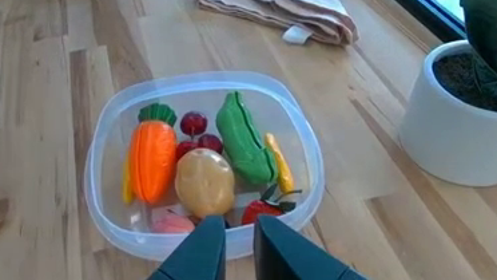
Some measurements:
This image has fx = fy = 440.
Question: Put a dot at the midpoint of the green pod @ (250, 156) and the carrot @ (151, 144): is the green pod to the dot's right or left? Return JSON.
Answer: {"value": "right"}

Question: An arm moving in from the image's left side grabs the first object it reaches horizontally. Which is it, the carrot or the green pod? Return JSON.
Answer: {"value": "the carrot"}

